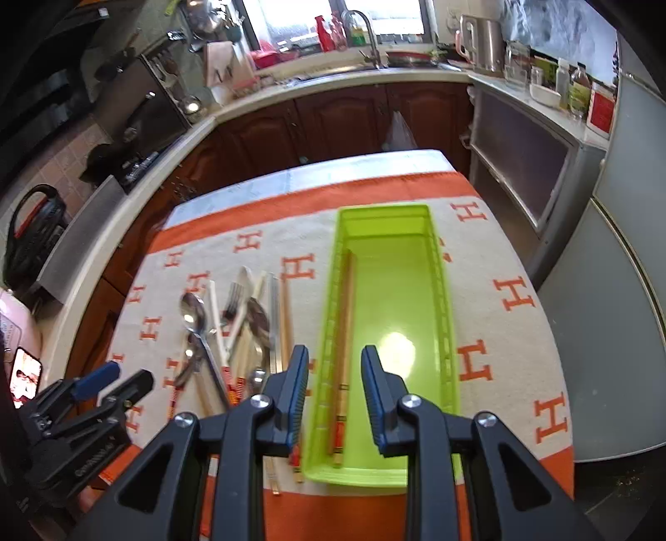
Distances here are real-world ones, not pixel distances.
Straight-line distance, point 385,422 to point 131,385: 177mm.
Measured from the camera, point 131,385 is 132mm away.
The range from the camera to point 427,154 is 461mm.
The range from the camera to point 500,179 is 678mm.
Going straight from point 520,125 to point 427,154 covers 423mm.
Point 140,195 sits 490mm from the camera.
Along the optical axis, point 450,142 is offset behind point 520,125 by 424mm.
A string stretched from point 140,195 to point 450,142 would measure 1183mm.
